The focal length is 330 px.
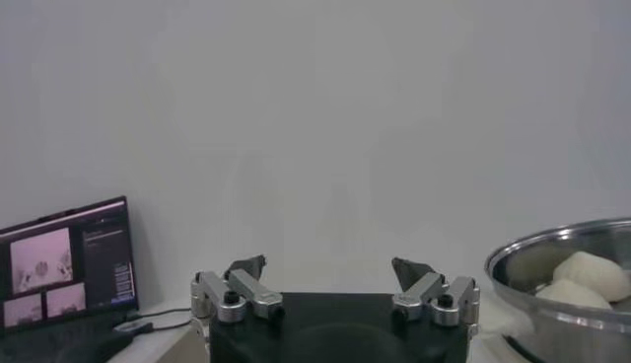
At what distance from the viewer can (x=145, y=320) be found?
593 millimetres

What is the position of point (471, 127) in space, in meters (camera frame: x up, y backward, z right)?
(0.109, -0.638, 0.306)

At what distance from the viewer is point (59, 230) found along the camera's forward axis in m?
0.725

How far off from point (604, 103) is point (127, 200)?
0.995m

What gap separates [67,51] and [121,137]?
246mm

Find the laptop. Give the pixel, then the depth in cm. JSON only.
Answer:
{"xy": [64, 267], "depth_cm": 71.1}

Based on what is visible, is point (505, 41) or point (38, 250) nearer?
point (505, 41)

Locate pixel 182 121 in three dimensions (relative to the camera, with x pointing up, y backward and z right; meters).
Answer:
(0.136, -0.721, -0.299)

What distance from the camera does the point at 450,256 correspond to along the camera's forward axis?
65.0cm

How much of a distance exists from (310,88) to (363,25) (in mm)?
167

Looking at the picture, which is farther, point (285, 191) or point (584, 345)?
point (285, 191)

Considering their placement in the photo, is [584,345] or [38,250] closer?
[584,345]

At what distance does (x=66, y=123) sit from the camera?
756 millimetres

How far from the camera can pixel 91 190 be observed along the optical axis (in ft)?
2.456

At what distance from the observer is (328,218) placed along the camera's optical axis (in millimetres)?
682

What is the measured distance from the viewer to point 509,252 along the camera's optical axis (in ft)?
1.534

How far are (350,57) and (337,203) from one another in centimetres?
30.3

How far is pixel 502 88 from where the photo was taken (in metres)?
0.628
